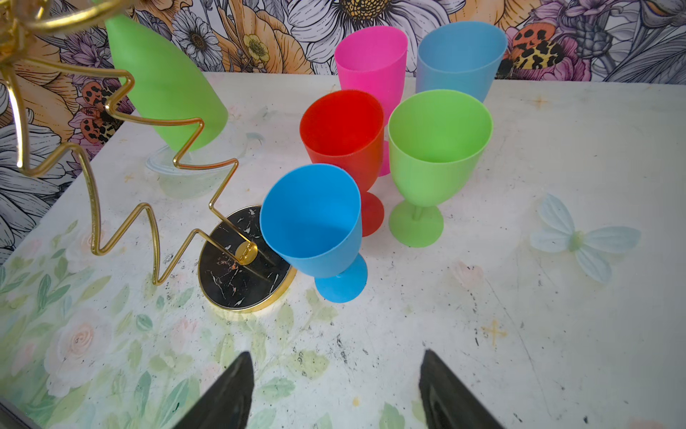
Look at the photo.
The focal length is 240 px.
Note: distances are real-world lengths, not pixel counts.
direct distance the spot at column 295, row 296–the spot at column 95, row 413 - 29.9cm
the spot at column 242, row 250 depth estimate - 35.9cm
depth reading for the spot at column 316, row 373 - 29.1cm
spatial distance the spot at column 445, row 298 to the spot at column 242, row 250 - 28.8cm
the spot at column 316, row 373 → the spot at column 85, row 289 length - 42.5cm
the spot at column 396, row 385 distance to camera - 27.0cm
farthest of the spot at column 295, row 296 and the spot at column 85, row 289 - The spot at column 85, row 289
